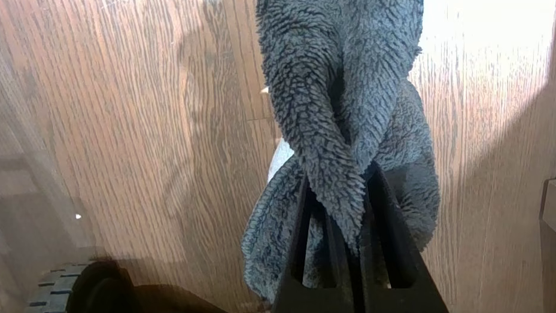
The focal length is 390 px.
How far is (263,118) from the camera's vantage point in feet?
1.552

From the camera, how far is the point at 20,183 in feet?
1.757

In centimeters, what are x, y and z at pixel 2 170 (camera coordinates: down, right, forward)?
(1.9, -35.5, 53.1)

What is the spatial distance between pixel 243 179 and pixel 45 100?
0.254 meters

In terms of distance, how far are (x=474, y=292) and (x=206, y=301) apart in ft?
1.304

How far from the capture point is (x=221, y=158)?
49.5 cm

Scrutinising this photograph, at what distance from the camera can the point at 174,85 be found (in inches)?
18.48

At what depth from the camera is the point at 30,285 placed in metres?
0.595

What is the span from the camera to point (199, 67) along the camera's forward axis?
0.459m

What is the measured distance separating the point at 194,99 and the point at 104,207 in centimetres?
20.1

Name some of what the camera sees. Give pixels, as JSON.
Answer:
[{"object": "cloth", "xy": [340, 84]}]

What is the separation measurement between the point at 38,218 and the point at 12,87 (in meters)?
0.178

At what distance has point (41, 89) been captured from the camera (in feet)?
1.600

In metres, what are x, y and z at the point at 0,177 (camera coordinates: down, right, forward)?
(0.029, -0.361, 0.535)

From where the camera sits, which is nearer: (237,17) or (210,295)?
(237,17)

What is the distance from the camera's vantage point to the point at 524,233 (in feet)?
1.613
